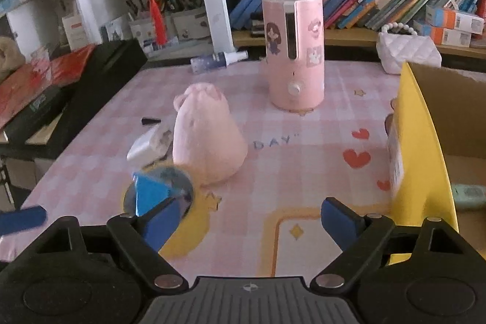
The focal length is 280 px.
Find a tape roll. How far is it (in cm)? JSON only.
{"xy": [163, 190], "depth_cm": 22.5}
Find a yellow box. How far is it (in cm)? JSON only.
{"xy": [420, 149], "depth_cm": 18.1}
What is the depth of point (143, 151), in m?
0.321
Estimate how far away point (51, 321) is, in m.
0.034
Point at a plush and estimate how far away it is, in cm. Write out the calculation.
Position in the image: (209, 135)
Opposite edges: (183, 93), (223, 181)
Size in pixels = sqrt((223 - 183)**2 + (181 - 93)**2) = 97 px
Real size ~ 10.3 cm
Depth = focal length * real size / size in pixels = 280 * 10.3 / 97 = 29.7 cm
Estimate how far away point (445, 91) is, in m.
0.241
